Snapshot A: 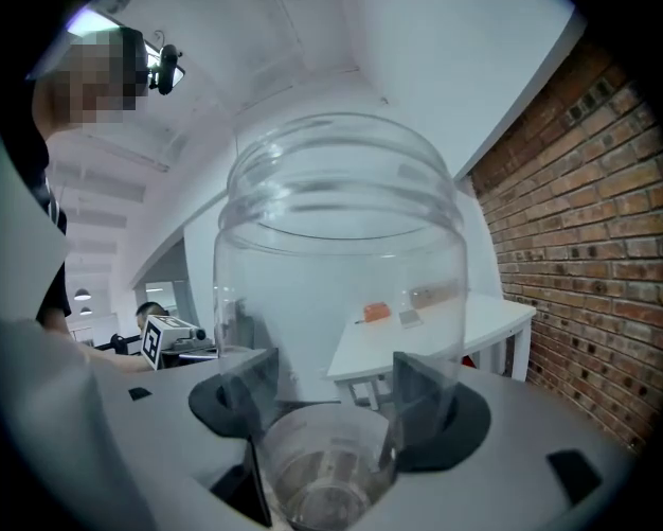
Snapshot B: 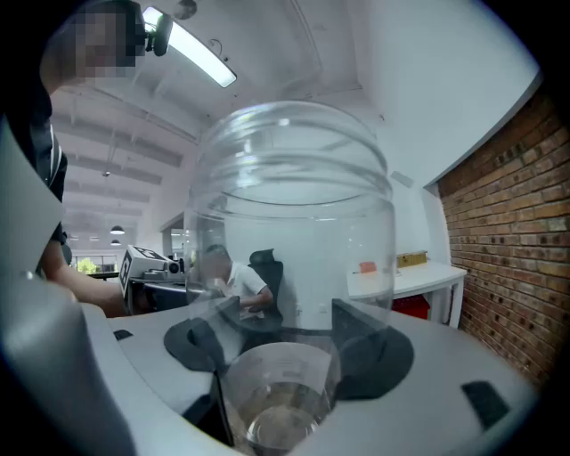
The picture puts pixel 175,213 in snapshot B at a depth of 264 cm.
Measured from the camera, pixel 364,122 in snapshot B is 114 cm away.
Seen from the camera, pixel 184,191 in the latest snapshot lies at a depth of 252 cm.
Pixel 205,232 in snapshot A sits 138 cm from the camera.
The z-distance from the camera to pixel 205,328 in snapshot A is 139 cm.
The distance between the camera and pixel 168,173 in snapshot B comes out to 308 cm.
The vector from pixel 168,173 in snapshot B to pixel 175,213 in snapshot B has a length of 162 cm.
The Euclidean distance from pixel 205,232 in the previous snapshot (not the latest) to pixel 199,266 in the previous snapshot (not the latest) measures 36 cm.
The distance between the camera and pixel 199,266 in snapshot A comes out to 140 cm.
